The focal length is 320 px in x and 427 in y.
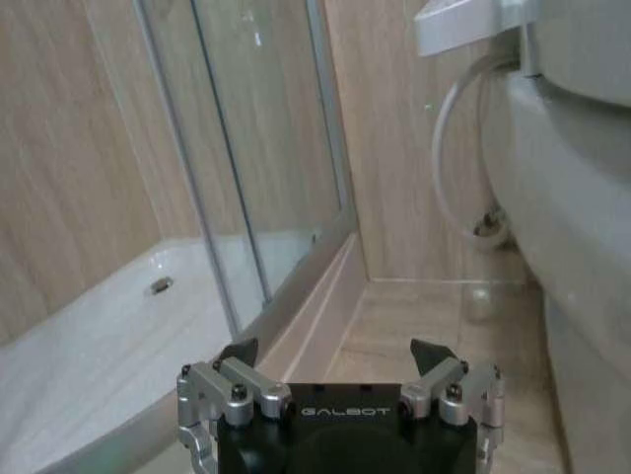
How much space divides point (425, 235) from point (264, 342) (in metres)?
0.427

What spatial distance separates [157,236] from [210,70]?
35.47 inches

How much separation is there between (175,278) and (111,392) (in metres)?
0.390

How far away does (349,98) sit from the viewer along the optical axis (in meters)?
0.764

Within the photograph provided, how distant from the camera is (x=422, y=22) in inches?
10.85

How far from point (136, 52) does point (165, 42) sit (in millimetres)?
683

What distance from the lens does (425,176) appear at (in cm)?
73.3

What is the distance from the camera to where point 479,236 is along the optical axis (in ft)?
2.301

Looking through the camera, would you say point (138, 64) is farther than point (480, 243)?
Yes

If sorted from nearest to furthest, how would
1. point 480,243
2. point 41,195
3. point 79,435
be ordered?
point 79,435 < point 480,243 < point 41,195

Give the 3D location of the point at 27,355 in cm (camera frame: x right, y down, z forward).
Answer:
(-78.7, 23.2, 85.2)

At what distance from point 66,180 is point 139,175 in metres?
0.225

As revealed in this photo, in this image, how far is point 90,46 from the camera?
106.1 cm

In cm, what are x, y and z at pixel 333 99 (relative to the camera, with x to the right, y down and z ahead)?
(3.2, -25.8, 78.1)

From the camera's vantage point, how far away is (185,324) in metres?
0.793

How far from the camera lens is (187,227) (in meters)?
1.140

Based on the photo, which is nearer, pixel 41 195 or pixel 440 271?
pixel 440 271

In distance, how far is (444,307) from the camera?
0.733m

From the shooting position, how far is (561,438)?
1.494ft

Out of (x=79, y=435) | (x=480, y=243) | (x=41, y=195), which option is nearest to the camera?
(x=79, y=435)

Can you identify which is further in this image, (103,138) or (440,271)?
(103,138)

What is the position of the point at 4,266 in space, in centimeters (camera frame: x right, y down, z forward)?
(-86.7, 5.3, 87.3)

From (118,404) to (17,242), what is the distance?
1.929ft
